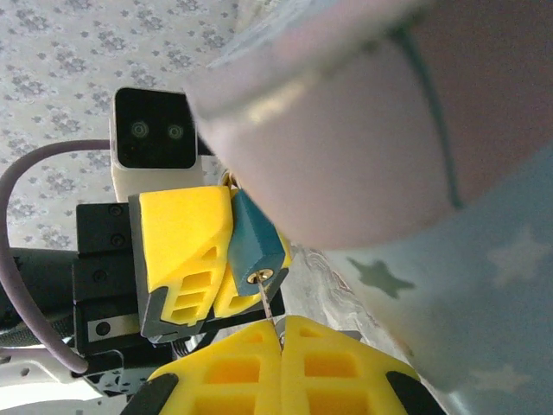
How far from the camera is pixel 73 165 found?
666 mm

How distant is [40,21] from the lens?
61.2 cm

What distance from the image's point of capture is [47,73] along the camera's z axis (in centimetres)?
62.7

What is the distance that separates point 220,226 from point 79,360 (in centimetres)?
13.0

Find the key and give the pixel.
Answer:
[265, 297]

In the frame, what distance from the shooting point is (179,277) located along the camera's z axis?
0.11 m

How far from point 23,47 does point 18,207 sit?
0.30m

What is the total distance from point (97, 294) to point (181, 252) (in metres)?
0.07

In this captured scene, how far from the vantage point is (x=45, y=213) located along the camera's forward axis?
0.66m

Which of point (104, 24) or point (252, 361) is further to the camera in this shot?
point (104, 24)

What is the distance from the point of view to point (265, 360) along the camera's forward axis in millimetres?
68

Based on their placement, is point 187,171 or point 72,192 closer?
point 187,171

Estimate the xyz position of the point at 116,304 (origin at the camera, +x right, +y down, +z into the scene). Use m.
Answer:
(-0.076, 0.046, 0.158)

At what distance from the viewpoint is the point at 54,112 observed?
64.1 centimetres

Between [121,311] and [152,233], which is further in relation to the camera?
[121,311]

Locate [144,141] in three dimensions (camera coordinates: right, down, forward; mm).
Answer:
(-70, -35, 178)

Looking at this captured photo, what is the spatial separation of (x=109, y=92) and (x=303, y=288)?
1.940 feet

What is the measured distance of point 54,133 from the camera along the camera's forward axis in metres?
0.65
